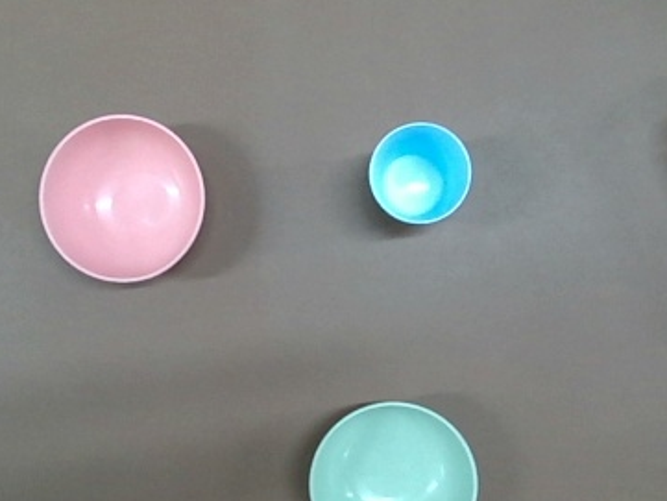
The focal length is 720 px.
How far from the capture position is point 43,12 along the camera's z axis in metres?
0.646

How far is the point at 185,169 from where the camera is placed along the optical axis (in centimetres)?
59.9

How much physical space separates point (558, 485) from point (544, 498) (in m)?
0.017

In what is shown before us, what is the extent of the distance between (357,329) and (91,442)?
0.843ft

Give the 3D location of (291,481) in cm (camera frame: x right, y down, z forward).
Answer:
(-3.7, 20.4, 62.3)

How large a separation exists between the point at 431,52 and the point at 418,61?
0.014m

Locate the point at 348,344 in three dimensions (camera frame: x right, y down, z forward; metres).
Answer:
(0.013, 0.083, 0.625)

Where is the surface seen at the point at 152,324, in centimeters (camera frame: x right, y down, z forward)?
(-16.0, 6.6, 63.2)

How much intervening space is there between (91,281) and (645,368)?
493mm

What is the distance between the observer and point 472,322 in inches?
24.43

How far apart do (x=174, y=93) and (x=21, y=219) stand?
176mm

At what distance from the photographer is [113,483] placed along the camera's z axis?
0.628m

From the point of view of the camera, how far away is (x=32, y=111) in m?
0.644

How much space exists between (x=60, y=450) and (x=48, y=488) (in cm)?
3.6

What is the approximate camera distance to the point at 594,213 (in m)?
0.618

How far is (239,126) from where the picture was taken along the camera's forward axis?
635 millimetres

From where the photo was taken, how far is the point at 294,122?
633mm

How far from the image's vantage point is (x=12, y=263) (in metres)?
0.640
